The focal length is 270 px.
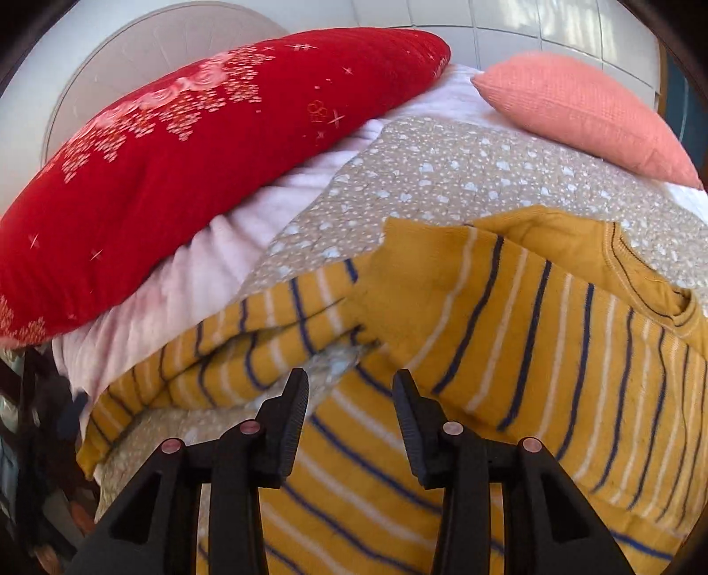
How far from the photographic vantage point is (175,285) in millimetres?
254

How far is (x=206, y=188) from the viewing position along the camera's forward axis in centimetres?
25.0

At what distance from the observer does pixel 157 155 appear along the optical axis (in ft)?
0.635

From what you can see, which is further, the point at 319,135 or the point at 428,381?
the point at 319,135

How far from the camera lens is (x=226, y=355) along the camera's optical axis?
6.43 inches

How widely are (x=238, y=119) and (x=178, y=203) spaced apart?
0.367 feet

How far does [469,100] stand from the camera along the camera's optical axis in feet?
1.417

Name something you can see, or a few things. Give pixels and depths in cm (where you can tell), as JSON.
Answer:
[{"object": "dotted beige quilt", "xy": [442, 168], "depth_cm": 24.6}, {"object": "yellow striped sweater", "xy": [508, 354]}, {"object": "pale fleece blanket", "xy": [221, 256], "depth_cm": 24.9}, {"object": "big red pillow", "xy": [199, 155], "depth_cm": 22.1}, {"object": "pink cushion", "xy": [575, 105]}]

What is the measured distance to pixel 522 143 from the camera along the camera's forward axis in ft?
0.805

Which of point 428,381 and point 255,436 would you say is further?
point 428,381

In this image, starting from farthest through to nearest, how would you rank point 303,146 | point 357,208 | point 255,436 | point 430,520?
point 303,146 > point 357,208 > point 430,520 > point 255,436

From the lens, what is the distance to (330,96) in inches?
10.77

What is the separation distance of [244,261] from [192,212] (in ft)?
0.359

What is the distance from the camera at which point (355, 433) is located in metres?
0.128

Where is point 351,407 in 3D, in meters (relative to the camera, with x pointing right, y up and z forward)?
(0.002, -0.054, 0.137)

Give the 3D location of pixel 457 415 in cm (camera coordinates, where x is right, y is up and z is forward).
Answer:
(5.6, -5.6, 12.2)

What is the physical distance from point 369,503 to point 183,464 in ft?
0.302

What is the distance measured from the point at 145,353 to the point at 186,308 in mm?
68
